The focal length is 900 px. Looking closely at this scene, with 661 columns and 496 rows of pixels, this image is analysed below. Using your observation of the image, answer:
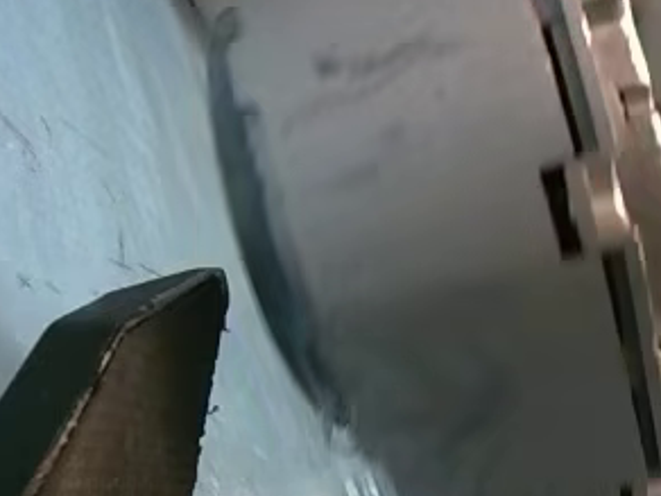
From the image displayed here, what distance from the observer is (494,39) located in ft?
0.260

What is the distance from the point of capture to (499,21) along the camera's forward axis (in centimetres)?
8.0

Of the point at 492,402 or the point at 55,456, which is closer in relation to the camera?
the point at 55,456

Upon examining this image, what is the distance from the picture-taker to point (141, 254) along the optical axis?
0.306 meters

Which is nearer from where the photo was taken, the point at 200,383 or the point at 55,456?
the point at 55,456

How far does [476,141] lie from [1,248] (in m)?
0.151

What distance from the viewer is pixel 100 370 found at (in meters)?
0.075

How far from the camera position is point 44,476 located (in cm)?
6.6

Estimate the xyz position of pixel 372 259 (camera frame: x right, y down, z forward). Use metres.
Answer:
(0.004, 0.001, 0.083)

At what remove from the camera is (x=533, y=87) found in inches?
3.01

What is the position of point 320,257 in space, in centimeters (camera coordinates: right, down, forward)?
(-0.1, 0.1, 8.5)

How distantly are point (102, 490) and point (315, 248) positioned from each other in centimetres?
2.8

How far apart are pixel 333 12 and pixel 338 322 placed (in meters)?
0.030

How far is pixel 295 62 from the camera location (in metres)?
0.085

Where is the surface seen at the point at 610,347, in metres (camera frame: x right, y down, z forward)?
(0.027, 0.010, 0.085)

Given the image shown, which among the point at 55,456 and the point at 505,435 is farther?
the point at 505,435

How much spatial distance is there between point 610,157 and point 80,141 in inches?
9.58

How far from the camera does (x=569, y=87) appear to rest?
77 millimetres

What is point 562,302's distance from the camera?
0.265 ft

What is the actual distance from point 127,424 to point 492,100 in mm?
42
